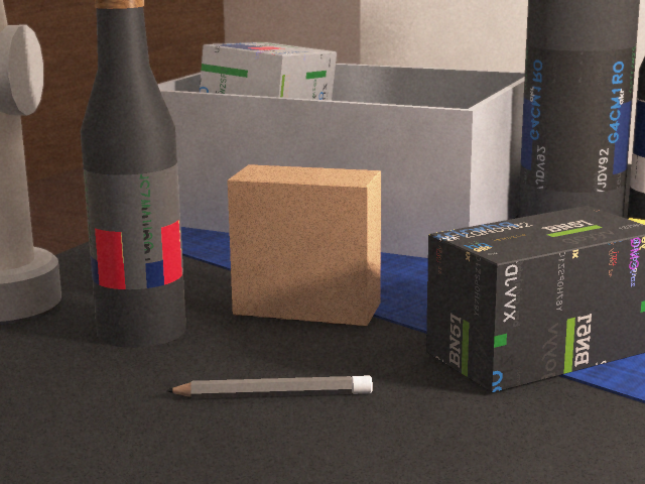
Is the spot at (306, 226) in excess of 35 centimeters from the lens?
yes

what depth is the bottle at (131, 189) at
Give it in centimetres.
65.2 centimeters

What is the depth value of the pencil at (275, 387)? Give it in centimetres.
60.9 centimeters

how far is it the bottle at (131, 189) to the pencil at (275, 387)
Give it in centimetres.
15.4 centimeters

From this vantage point, how far off is the box at (542, 294)? Give it in centimetres.
60.9 centimeters

What's the distance to the spot at (430, 263) from the camera position? Give it in centimetres.
64.7 centimeters

Between the spot at (4, 382) and the spot at (309, 153), how much farther out is the latter? Give it in centimetres.
22.9 centimeters

Please give distance of the box at (542, 294) from the spot at (640, 42). Give it in centimetres.
66.1 centimeters

